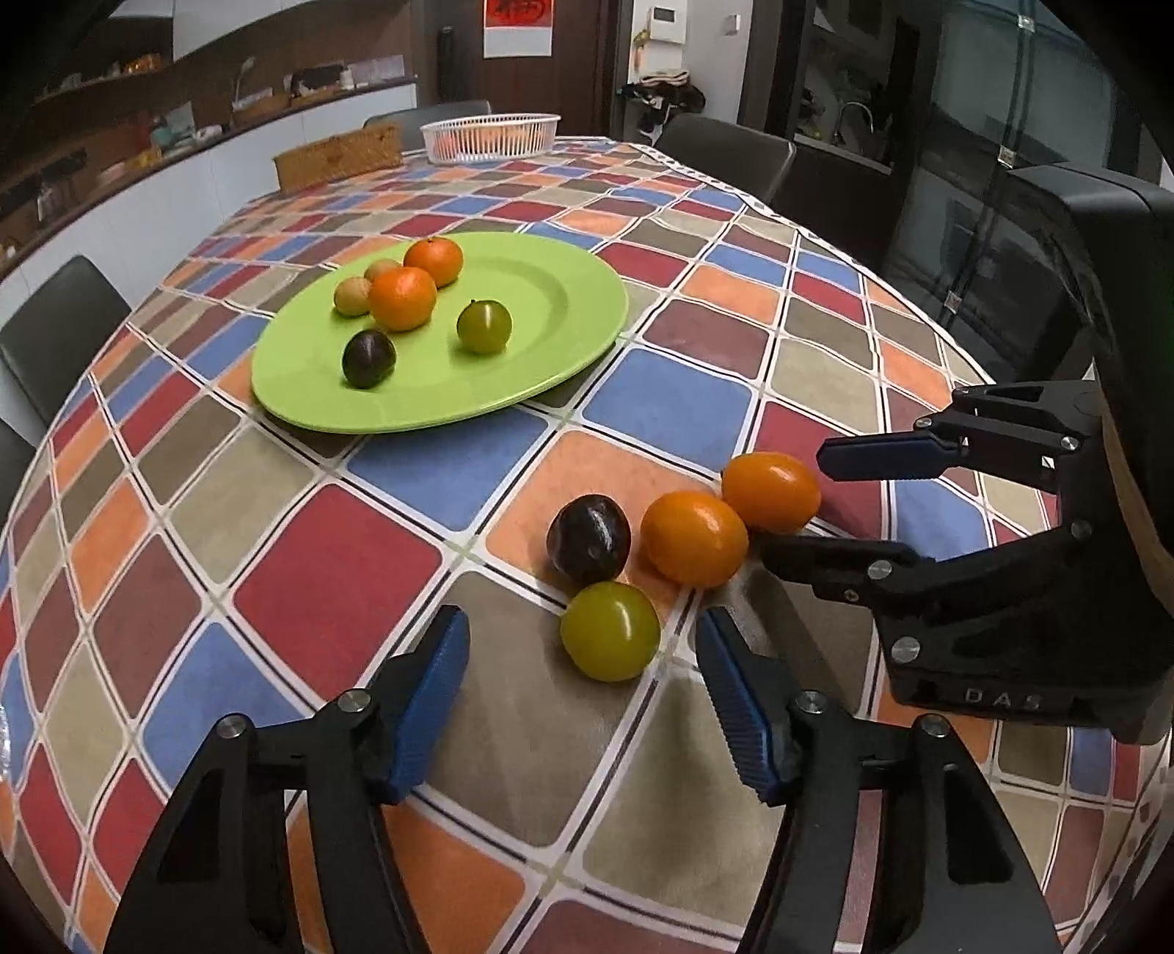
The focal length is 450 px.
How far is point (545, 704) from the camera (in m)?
0.125
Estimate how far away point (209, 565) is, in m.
0.143
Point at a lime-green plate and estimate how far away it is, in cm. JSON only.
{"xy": [558, 346], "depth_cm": 20.9}
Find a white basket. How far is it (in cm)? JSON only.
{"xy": [490, 136], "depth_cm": 57.1}
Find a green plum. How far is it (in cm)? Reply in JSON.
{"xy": [611, 632], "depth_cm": 11.9}
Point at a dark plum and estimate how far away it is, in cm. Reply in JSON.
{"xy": [589, 534], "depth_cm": 13.4}
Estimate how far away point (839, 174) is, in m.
1.535
